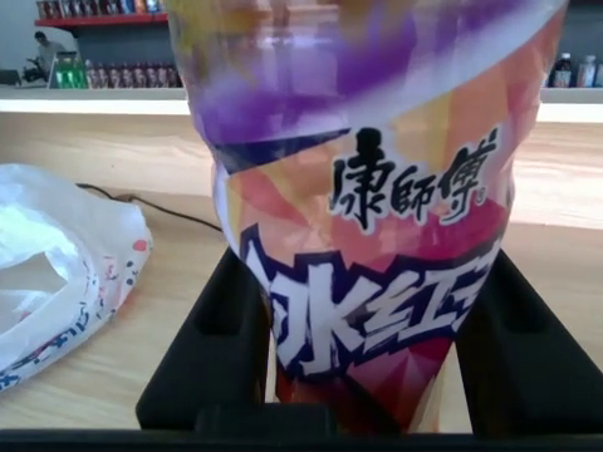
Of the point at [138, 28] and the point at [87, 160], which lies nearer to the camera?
The point at [87, 160].
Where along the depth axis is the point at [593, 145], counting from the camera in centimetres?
41.6 centimeters.
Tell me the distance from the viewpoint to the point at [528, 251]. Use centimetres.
42.2 centimeters.
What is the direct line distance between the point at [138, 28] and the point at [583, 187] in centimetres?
245.9 centimeters.
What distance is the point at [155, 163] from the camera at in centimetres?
66.6 centimeters.
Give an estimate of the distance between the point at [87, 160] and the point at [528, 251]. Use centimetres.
68.8 centimeters.
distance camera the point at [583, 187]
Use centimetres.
43.8 centimeters.
